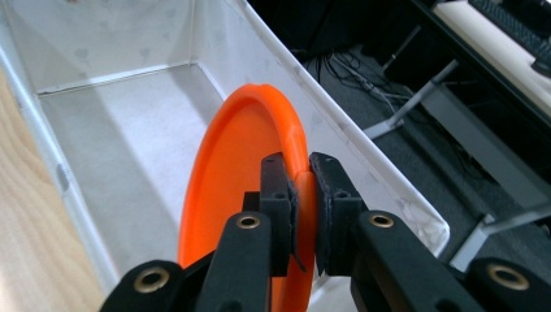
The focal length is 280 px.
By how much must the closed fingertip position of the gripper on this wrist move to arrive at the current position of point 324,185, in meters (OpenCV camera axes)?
(0.006, 0.002, -0.027)

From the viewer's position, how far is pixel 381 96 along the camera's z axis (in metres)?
1.853

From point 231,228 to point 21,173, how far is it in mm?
418

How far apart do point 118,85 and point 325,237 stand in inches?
19.19

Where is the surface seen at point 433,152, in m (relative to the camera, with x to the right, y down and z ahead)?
(0.995, -0.019, 1.767)

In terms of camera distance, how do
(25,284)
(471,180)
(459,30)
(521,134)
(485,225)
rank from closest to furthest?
(25,284) → (459,30) → (521,134) → (485,225) → (471,180)

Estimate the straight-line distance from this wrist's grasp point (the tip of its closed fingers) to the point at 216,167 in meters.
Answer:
0.129

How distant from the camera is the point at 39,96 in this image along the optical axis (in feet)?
1.338

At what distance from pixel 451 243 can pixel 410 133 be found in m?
0.691

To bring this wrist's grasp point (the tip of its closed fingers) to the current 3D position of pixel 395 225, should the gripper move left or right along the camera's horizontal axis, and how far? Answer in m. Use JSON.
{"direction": "right", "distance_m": 0.021}

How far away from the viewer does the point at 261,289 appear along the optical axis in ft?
0.169

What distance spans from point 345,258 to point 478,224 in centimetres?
189.9

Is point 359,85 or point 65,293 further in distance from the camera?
point 359,85

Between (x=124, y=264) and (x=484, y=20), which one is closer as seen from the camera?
(x=124, y=264)

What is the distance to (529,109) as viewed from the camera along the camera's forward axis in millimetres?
756

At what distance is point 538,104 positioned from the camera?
0.778 meters

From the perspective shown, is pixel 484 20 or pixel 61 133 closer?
pixel 61 133

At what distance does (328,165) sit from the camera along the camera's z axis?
0.317 feet

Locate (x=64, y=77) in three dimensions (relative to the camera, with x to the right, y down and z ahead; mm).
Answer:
(-311, -116, 414)

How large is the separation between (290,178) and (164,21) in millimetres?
446

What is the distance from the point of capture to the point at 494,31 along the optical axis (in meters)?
0.956

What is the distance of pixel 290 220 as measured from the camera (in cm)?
8.1

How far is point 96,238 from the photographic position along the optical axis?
7.10 inches

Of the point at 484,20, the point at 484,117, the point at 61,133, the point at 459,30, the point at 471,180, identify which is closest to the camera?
the point at 61,133

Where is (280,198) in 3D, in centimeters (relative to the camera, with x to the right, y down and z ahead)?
(0.1, 1.2, 8.1)

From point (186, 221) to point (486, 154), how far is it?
5.304 feet

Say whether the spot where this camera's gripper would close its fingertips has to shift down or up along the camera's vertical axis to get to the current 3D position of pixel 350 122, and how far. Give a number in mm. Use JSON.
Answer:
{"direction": "up", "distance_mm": 45}
